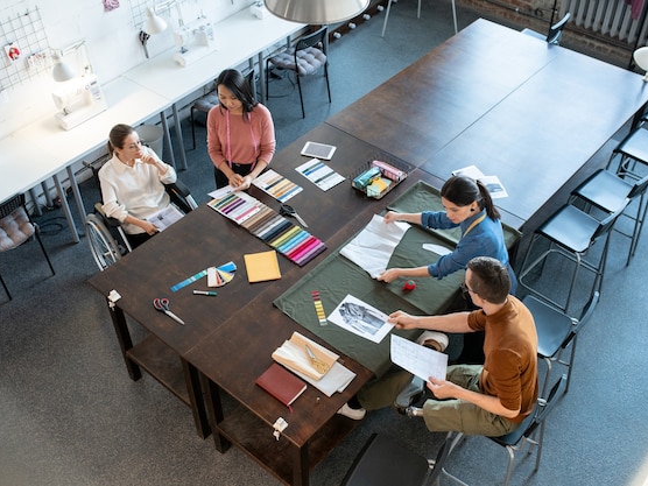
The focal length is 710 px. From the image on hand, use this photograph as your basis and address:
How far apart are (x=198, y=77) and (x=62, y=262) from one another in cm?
183

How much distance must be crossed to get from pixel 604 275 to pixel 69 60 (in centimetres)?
429

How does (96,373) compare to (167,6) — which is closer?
(96,373)

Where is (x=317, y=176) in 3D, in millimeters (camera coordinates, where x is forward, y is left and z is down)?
(4602, 42, -432)

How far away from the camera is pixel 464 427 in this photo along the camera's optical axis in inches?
136

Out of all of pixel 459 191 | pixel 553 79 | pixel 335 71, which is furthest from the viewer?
pixel 335 71

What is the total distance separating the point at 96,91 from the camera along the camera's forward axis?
5.35 m

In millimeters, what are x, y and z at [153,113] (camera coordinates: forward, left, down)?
(5471, 1318, -999)

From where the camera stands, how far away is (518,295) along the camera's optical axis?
5.01 meters

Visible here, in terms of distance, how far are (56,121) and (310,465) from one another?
3.29 m

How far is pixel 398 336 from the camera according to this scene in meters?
3.63

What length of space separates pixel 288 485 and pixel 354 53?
499 centimetres

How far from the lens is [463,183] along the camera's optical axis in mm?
3577

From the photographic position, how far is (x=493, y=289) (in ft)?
10.4

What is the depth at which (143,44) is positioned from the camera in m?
5.88

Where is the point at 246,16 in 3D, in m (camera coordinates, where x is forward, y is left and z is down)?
(6.47, 0.71, -2.07)

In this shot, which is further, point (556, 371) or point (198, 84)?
point (198, 84)

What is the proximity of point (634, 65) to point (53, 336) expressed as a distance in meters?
5.82

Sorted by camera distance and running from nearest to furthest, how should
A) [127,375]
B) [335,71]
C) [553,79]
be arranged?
[127,375] < [553,79] < [335,71]

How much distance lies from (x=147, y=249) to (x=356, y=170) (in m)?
1.44

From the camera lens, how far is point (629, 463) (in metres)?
4.11

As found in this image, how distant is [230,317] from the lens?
377 cm

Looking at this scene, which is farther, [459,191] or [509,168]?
[509,168]
